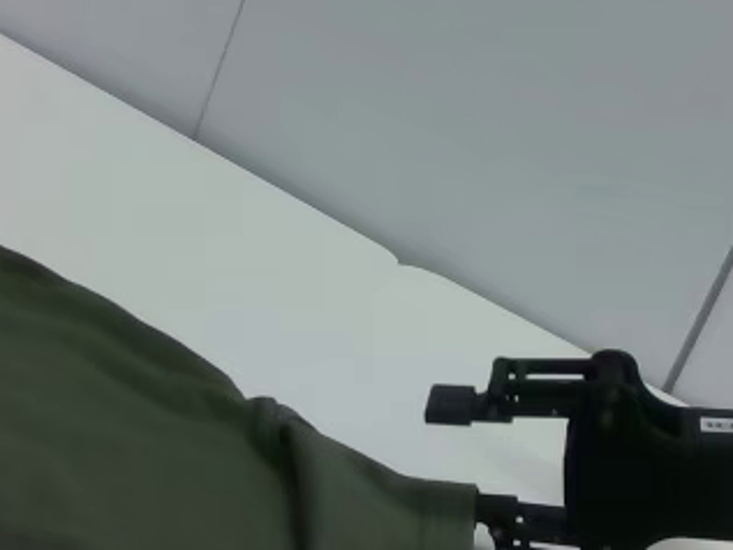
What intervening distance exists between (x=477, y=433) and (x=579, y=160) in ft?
0.831

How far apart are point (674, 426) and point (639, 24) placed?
0.384 metres

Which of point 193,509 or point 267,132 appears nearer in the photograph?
point 193,509

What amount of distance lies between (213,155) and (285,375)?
34.9 centimetres

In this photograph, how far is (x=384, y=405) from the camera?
0.681 m

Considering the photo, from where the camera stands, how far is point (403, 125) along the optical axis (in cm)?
93.1

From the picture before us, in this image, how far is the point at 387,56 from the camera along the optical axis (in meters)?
0.930

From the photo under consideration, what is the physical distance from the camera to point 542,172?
89.5cm

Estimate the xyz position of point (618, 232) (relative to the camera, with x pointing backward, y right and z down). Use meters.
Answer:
(-0.879, 0.154, -0.027)

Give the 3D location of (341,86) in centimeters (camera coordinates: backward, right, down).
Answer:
(-94.8, -1.7, -12.8)

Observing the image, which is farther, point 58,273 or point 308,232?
point 308,232

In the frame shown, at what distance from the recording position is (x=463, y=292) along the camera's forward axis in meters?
0.913

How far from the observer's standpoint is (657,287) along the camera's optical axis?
2.864 ft

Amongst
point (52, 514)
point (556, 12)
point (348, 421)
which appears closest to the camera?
point (52, 514)

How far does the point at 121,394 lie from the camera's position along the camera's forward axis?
22.72 inches

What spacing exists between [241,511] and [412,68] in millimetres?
464

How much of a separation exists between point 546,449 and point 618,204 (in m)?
0.221

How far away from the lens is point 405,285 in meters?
0.878

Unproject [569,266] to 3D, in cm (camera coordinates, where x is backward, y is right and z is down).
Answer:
(-89.5, 12.7, -0.5)

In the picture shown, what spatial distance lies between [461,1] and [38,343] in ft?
1.386

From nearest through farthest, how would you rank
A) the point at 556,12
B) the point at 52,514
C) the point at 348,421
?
the point at 52,514, the point at 348,421, the point at 556,12

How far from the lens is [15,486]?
47.9cm
